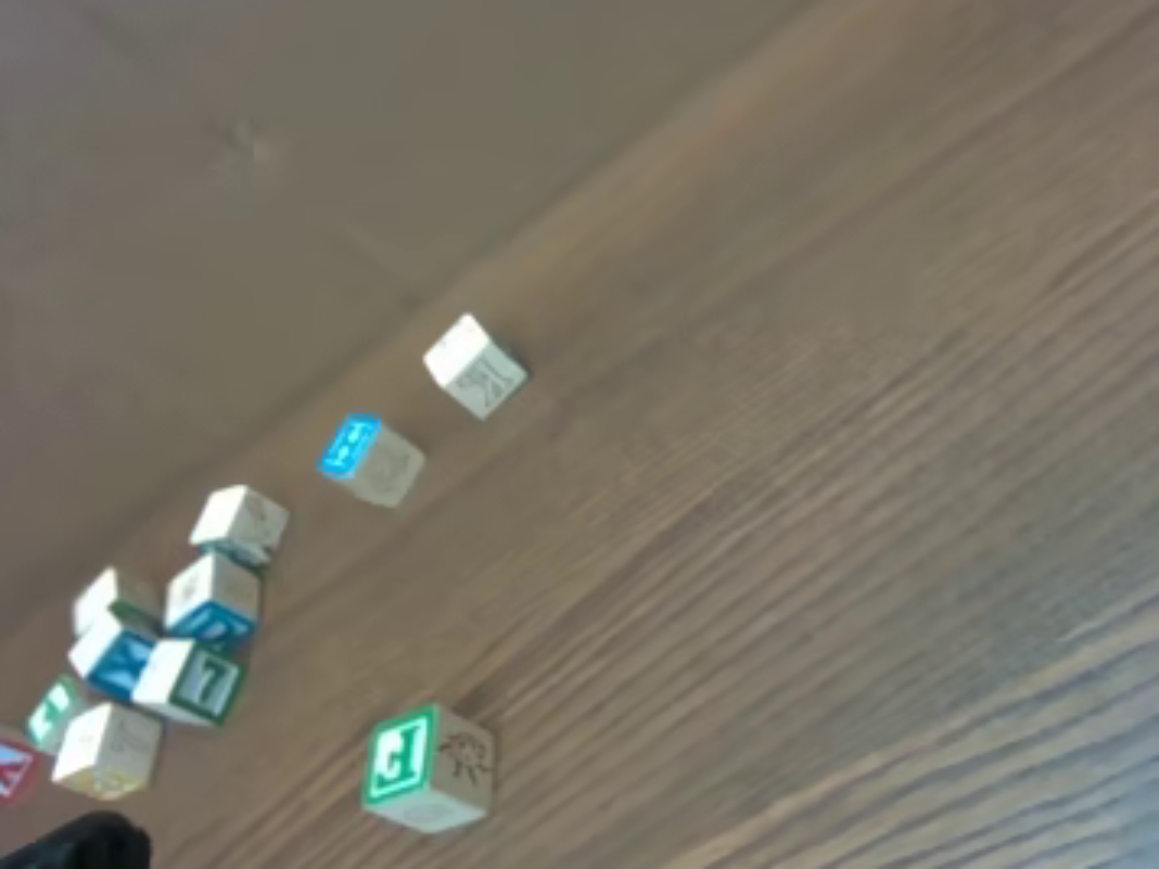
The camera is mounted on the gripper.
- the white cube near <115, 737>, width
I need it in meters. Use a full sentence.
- A grasp on the white cube near <115, 737> requires a jaw opening of about 0.038 m.
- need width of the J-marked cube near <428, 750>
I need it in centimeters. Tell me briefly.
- The J-marked cube near <428, 750> has a width of 4.1 cm.
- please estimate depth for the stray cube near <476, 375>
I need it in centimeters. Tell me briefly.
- The depth of the stray cube near <476, 375> is 46.9 cm.
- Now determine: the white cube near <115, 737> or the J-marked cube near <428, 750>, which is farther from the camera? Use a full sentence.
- Looking at the white cube near <115, 737> and the J-marked cube near <428, 750>, the one further back is the white cube.
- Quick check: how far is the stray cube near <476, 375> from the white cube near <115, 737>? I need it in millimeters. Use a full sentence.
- The vector from the stray cube near <476, 375> to the white cube near <115, 737> has a length of 233 mm.
